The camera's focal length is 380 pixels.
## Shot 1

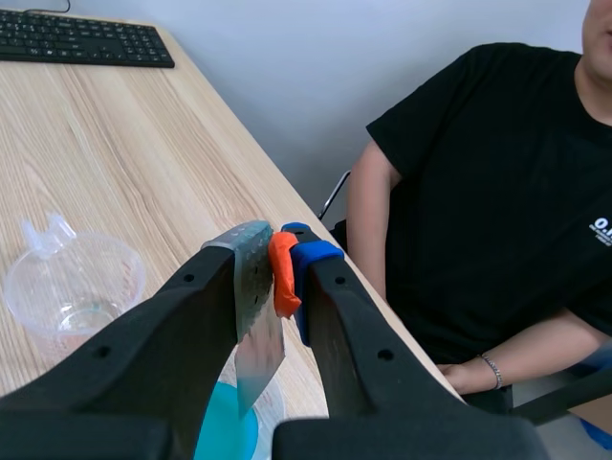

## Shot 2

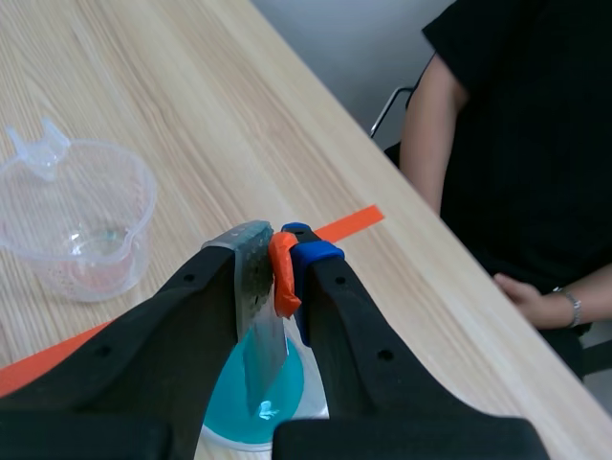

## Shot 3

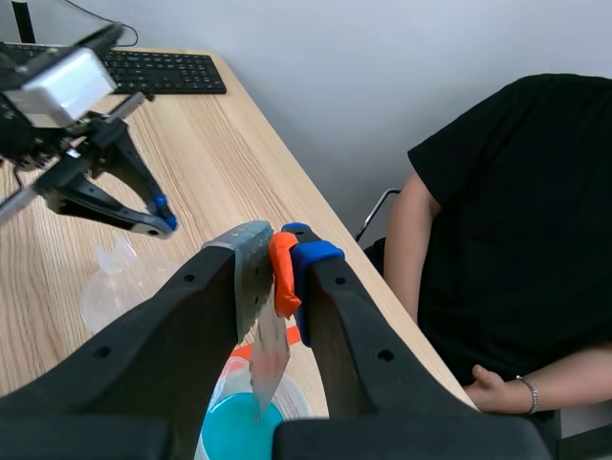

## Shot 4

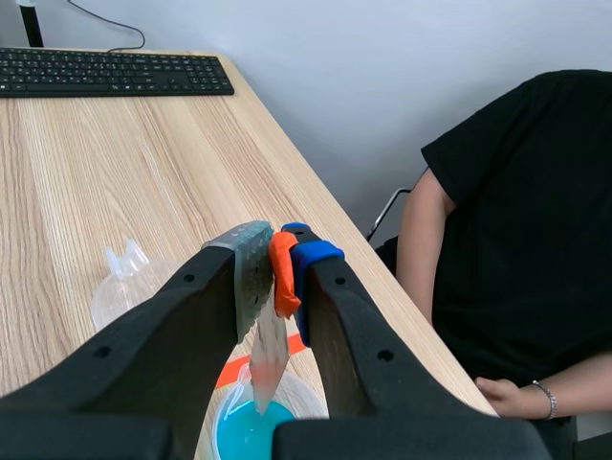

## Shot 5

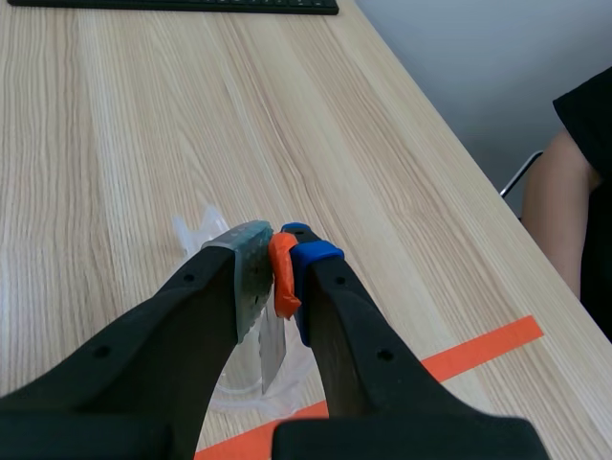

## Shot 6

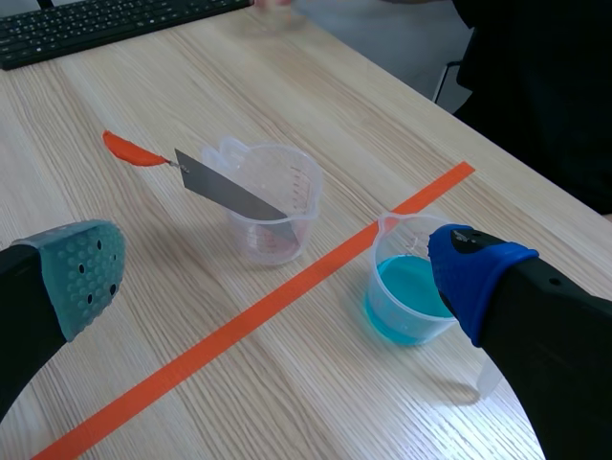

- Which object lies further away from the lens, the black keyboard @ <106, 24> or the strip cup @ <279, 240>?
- Out of the black keyboard @ <106, 24> and the strip cup @ <279, 240>, the one further from the camera is the black keyboard.
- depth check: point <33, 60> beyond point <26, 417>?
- Yep.
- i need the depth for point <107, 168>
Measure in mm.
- From the lens, point <107, 168> is about 434 mm away.
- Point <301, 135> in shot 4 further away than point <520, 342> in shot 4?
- Yep.
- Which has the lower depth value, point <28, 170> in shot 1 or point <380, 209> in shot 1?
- Depth-wise, of point <28, 170> in shot 1 and point <380, 209> in shot 1, the nearer is point <28, 170> in shot 1.
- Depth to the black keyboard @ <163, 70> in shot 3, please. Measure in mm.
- The black keyboard @ <163, 70> in shot 3 is at a depth of 693 mm.
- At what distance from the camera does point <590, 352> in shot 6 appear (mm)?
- From the lens, point <590, 352> in shot 6 is about 63 mm away.
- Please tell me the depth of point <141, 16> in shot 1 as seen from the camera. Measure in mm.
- Point <141, 16> in shot 1 appears at a camera distance of 739 mm.
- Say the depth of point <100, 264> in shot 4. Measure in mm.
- The distance between the lens and point <100, 264> in shot 4 is 428 mm.
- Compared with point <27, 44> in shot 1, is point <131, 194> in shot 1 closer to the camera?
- Yep.
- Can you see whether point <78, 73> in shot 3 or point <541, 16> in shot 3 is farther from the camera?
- In terms of distance to the camera, between point <78, 73> in shot 3 and point <541, 16> in shot 3 the larger belongs to point <541, 16> in shot 3.
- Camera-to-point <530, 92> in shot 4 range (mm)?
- The range from the camera to point <530, 92> in shot 4 is 586 mm.
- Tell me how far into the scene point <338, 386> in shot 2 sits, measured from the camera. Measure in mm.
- Point <338, 386> in shot 2 is at a depth of 77 mm.
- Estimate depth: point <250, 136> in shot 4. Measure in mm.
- The distance from the camera to point <250, 136> in shot 4 is 659 mm.
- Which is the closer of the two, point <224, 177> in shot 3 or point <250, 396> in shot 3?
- Of point <224, 177> in shot 3 and point <250, 396> in shot 3, the shallower in depth is point <250, 396> in shot 3.
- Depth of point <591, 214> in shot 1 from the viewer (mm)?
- The camera is separated from point <591, 214> in shot 1 by 544 mm.
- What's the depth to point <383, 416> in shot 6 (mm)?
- From where the picture was taken, point <383, 416> in shot 6 is about 302 mm away.
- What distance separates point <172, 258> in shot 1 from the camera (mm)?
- The camera is separated from point <172, 258> in shot 1 by 429 mm.
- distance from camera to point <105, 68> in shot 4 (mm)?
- The z-distance from the camera to point <105, 68> in shot 4 is 637 mm.
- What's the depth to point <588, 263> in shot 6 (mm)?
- The range from the camera to point <588, 263> in shot 6 is 400 mm.
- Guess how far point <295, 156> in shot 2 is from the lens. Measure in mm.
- Relative to the camera, point <295, 156> in shot 2 sits at a depth of 417 mm.
